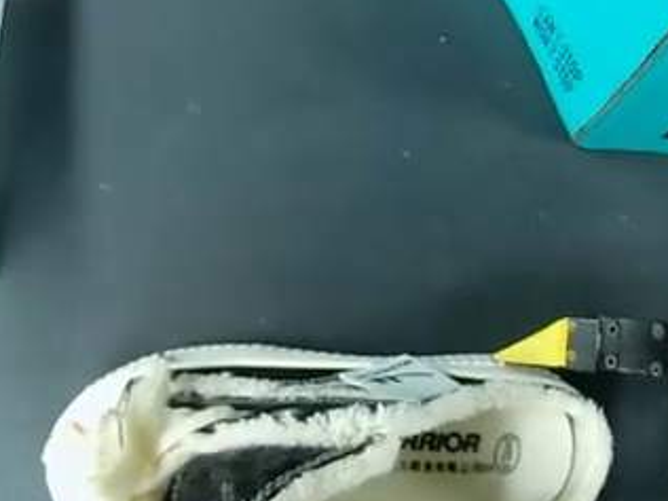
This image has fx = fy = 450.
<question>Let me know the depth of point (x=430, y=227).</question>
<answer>About 8.6 inches.</answer>
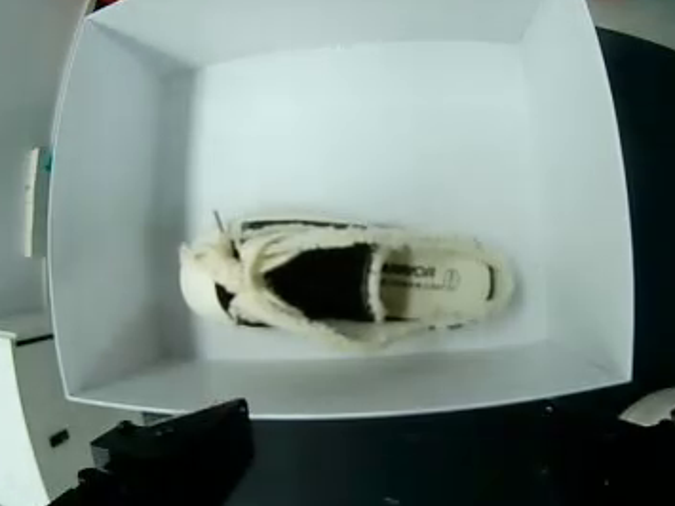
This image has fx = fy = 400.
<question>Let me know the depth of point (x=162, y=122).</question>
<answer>About 14.7 inches.</answer>
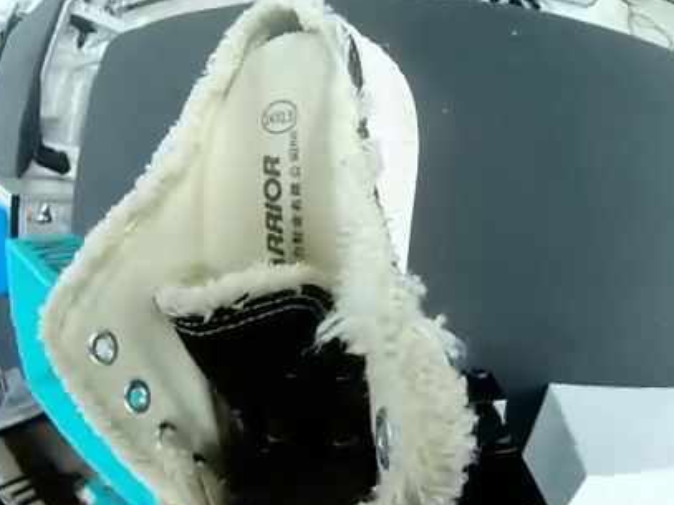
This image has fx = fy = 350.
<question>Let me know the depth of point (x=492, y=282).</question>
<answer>About 11.2 inches.</answer>
